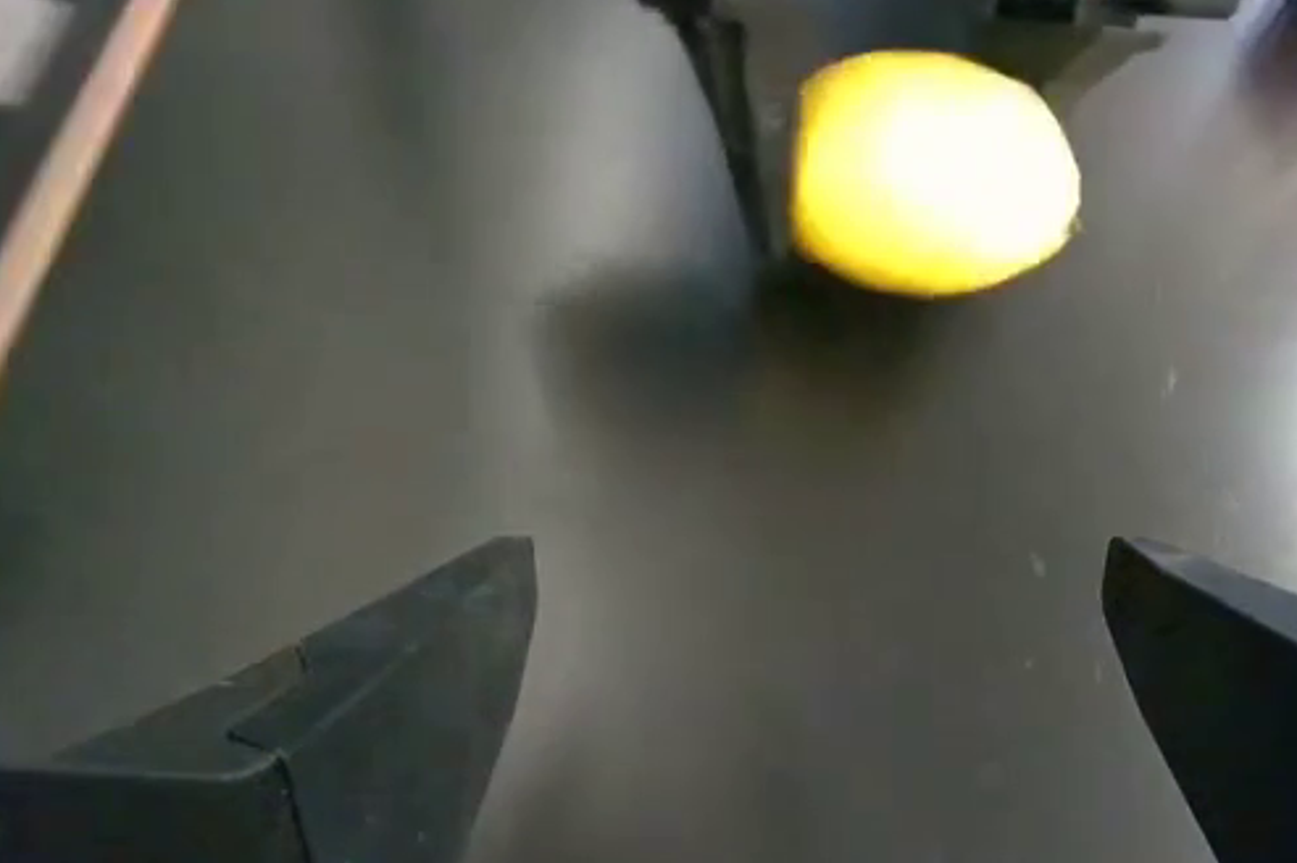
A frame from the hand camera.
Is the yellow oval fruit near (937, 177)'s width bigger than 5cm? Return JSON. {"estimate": true}
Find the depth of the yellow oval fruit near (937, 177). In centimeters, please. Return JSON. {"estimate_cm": 21.0}
